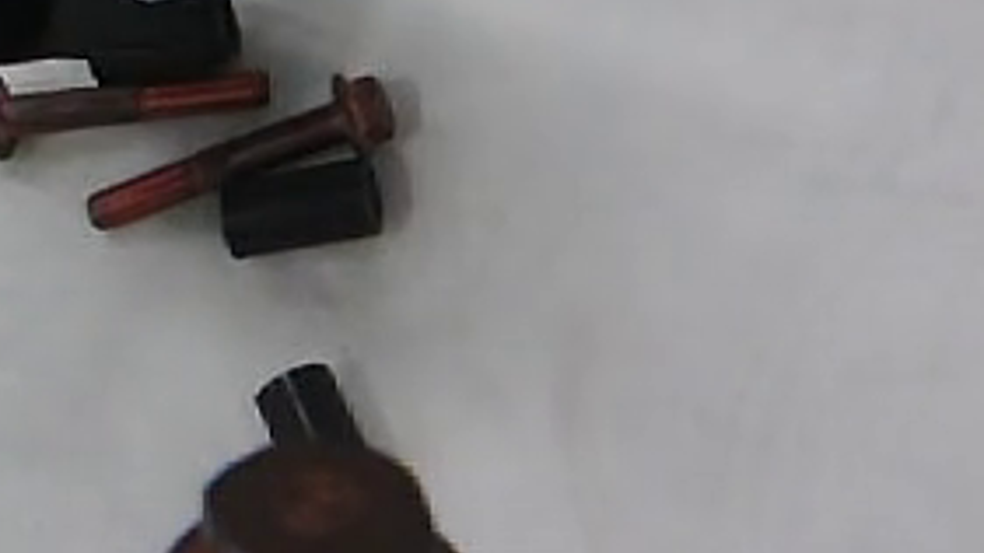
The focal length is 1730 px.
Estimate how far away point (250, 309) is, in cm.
38.1
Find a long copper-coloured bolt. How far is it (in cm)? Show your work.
Location: (362, 120)
Endpoints: (94, 194), (389, 104)
Size in the image = √((389 − 94)² + (194 − 104)²) = 308 px
True size ≈ 7.0 cm
Distance from the camera = focal length × true size ÷ size in the image = 1730 × 7.0 ÷ 308 = 39.3 cm
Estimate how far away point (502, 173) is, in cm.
37.4
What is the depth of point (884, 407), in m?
0.34
